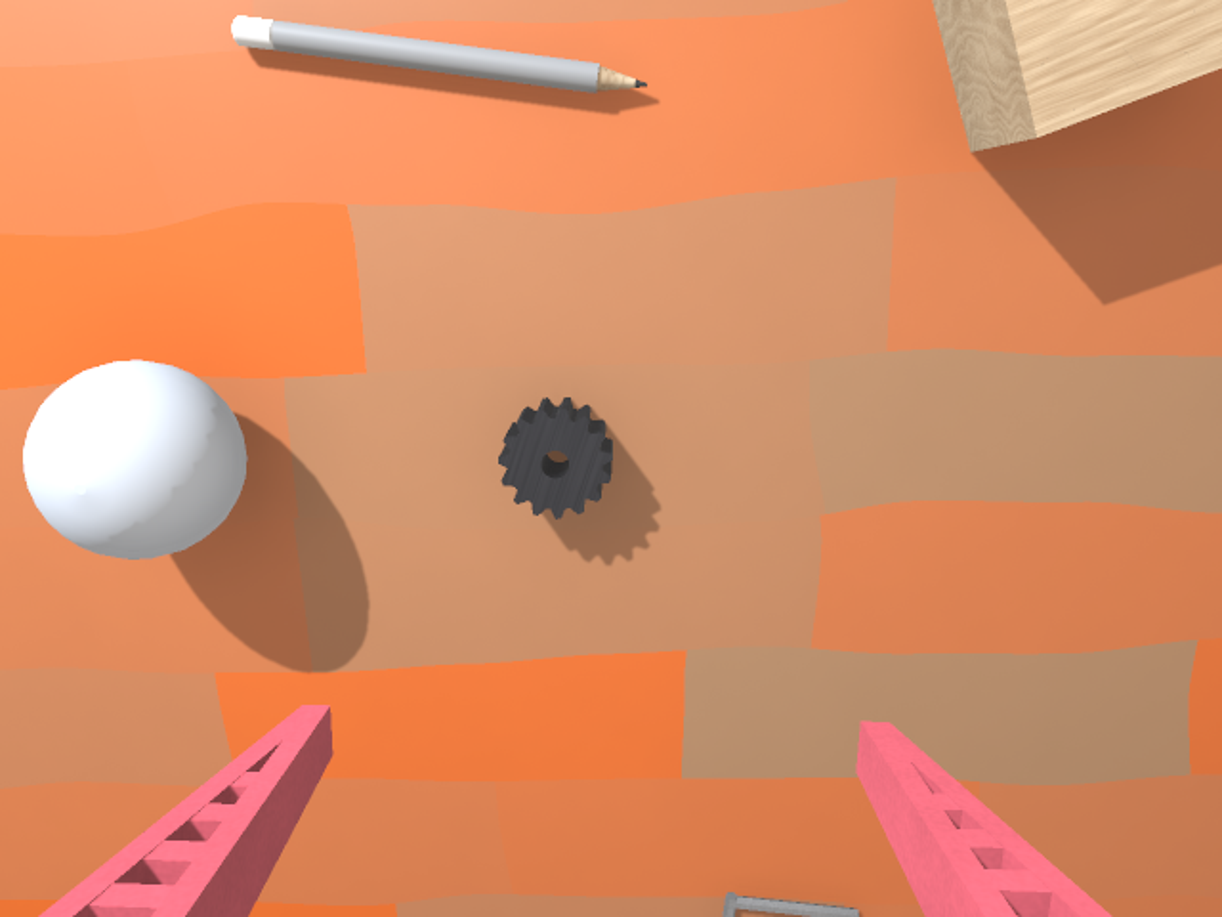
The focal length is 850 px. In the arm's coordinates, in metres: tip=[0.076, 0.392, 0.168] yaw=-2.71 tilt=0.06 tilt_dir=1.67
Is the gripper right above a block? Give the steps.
Block: at (1089, 56)
Going straight down, the gripper lands at: (607, 451)
Error right in the image: about 0.127 m
Error up in the image: about 0.125 m
Image right, in the arm's axes = (cos(yaw), sin(yaw)) = (cos(-2.71), sin(-2.71)) = (-0.908, -0.418)
Image up, in the arm's axes = (-sin(yaw), cos(yaw)) = (0.418, -0.908)
Move = error right * image right + error up * image up = 0.127 * (-0.908, -0.418) + 0.125 * (0.418, -0.908) = (-0.063, -0.167) m
New position = tip + move = (0.076, 0.392) + (-0.063, -0.167) = (0.013, 0.225) m
Distance to move = sqrt((-0.063)^2 + (-0.167)^2) = 0.178 m
Lined up (within 0.02 m)? 0.178 >= 0.02, so no
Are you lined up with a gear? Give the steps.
Gear: at (552, 474)
Going straight down, the gripper lands at: (607, 451)
Error right in the image: about -0.019 m
Error up in the image: about -0.005 m
Image right, in the arm's axes = (cos(yaw), sin(yaw)) = (cos(-2.71), sin(-2.71)) = (-0.908, -0.418)
Image up, in the arm's axes = (-sin(yaw), cos(yaw)) = (0.418, -0.908)
Move = error right * image right + error up * image up = -0.019 * (-0.908, -0.418) + (-0.005) * (0.418, -0.908) = (0.015, 0.012) m
New position = tip + move = (0.076, 0.392) + (0.015, 0.012) = (0.091, 0.404) m
Distance to move = sqrt(0.015^2 + 0.012^2) = 0.019 m
Lined up (within 0.02 m)? 0.019 < 0.02, so yes
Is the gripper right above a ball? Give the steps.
Ball: at (134, 459)
Going straight down, the gripper lands at: (607, 451)
Error right in the image: about -0.142 m
Error up in the image: about 0.010 m
Image right, in the arm's axes = (cos(yaw), sin(yaw)) = (cos(-2.71), sin(-2.71)) = (-0.908, -0.418)
Image up, in the arm's axes = (-sin(yaw), cos(yaw)) = (0.418, -0.908)
Move = error right * image right + error up * image up = -0.142 * (-0.908, -0.418) + 0.010 * (0.418, -0.908) = (0.133, 0.050) m
New position = tip + move = (0.076, 0.392) + (0.133, 0.050) = (0.209, 0.442) m
Distance to move = sqrt(0.133^2 + 0.050^2) = 0.142 m
Lined up (within 0.02 m)? 0.142 >= 0.02, so no
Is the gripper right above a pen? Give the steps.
Pen: at (428, 56)
Going straight down, the gripper lands at: (607, 451)
Error right in the image: about -0.061 m
Error up in the image: about 0.131 m
Image right, in the arm's axes = (cos(yaw), sin(yaw)) = (cos(-2.71), sin(-2.71)) = (-0.908, -0.418)
Image up, in the arm's axes = (-sin(yaw), cos(yaw)) = (0.418, -0.908)
Move = error right * image right + error up * image up = -0.061 * (-0.908, -0.418) + 0.131 * (0.418, -0.908) = (0.110, -0.093) m
New position = tip + move = (0.076, 0.392) + (0.110, -0.093) = (0.186, 0.299) m
Distance to move = sqrt(0.110^2 + (-0.093)^2) = 0.144 m
Lined up (within 0.02 m)? 0.144 >= 0.02, so no
